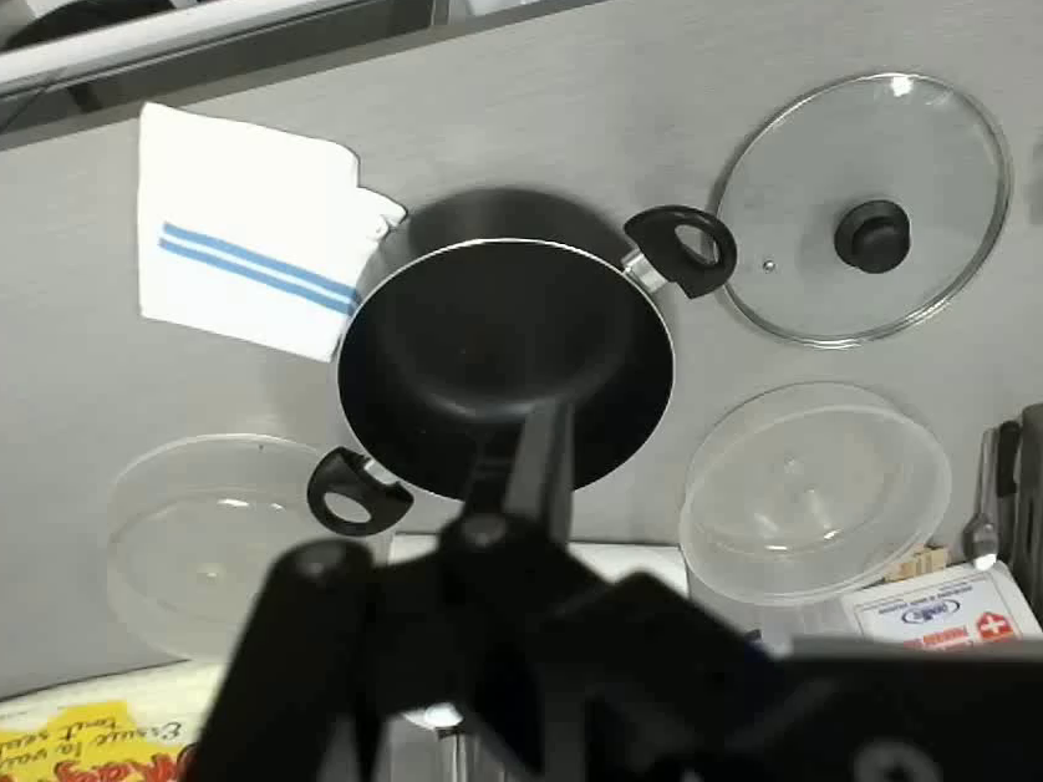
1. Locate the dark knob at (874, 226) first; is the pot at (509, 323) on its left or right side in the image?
Left
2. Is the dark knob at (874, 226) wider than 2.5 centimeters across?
Yep
